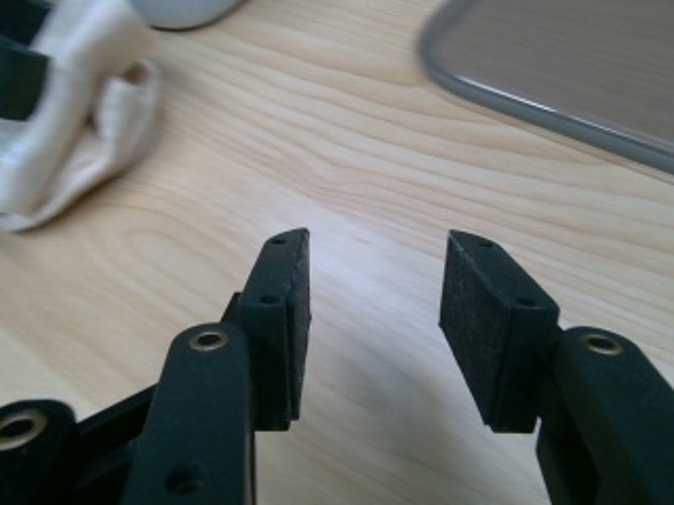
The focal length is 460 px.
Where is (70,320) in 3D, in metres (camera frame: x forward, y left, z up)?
(0.142, 0.082, -0.021)

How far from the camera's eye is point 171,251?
15.3cm

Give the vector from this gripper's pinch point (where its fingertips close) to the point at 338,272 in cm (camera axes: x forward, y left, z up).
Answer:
(3.1, 0.9, 0.0)

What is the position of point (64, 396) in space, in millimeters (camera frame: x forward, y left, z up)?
(128, 76, -40)

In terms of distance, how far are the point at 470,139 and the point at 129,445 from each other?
5.92 inches

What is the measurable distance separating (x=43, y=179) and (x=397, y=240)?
0.404 feet

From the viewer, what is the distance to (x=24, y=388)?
0.131 metres

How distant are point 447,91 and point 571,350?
0.487 ft

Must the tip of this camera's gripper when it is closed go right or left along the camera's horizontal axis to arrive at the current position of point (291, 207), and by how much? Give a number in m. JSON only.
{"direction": "left", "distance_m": 0.025}

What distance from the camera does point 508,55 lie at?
0.193 m

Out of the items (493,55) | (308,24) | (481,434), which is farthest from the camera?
(308,24)

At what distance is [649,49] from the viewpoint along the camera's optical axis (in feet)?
0.619

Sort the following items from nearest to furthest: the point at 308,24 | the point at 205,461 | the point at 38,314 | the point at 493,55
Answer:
the point at 205,461
the point at 38,314
the point at 493,55
the point at 308,24

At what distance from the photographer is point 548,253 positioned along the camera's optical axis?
14.1 cm

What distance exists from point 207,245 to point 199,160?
1.62 inches

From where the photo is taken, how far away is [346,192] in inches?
6.37

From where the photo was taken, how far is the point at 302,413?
12.0 centimetres

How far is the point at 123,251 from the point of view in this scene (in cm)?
15.5

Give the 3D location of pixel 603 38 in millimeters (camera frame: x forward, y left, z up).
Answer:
(195, -115, 92)

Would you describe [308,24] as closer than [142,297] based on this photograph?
No

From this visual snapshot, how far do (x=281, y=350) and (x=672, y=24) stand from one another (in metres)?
0.230

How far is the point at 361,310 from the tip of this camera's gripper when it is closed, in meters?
0.026

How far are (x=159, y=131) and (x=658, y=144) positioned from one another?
0.189 m

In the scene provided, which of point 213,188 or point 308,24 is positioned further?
point 308,24

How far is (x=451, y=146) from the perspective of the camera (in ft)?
0.559

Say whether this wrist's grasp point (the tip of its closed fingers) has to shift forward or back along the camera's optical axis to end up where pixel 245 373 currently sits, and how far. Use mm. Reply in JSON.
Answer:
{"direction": "back", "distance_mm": 49}

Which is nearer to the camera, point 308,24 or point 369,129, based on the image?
point 369,129
